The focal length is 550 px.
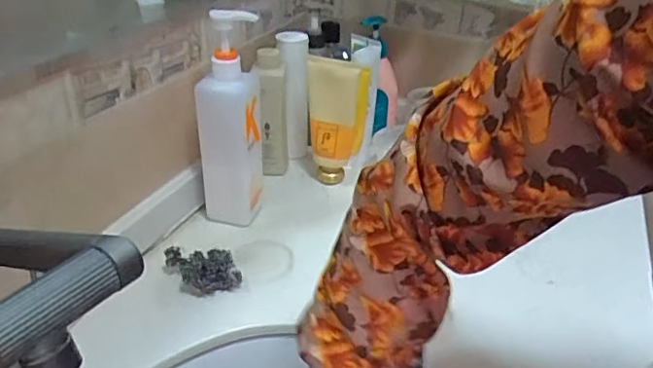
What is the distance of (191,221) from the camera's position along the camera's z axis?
0.682 metres

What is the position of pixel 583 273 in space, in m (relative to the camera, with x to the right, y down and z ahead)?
(0.285, 0.099, 0.616)

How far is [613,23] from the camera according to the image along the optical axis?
0.225 m

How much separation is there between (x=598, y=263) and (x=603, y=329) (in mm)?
83

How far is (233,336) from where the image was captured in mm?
545

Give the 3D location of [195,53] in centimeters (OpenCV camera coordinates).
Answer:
(-15.0, -15.0, 63.8)

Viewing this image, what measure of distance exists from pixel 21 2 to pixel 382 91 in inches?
33.13

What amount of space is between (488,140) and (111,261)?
20.3 cm

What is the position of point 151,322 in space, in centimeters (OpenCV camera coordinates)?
(-17.5, 13.8, 55.3)

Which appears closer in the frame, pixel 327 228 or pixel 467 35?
pixel 327 228

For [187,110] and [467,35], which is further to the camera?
[467,35]

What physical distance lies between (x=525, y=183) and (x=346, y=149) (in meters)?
0.483

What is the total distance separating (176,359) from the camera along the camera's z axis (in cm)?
52.0

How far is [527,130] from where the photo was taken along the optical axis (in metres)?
0.271

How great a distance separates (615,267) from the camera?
61.2cm

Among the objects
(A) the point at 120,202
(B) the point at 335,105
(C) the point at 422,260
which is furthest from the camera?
(B) the point at 335,105

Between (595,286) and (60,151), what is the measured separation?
21.96 inches

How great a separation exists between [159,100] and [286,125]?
0.207m

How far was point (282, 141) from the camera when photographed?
781 mm

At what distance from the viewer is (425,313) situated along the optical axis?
1.260 feet

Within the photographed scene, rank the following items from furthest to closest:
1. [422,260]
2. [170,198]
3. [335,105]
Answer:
[335,105], [170,198], [422,260]

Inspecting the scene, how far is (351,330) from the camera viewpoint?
1.212 ft

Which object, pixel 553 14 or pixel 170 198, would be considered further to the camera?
pixel 170 198
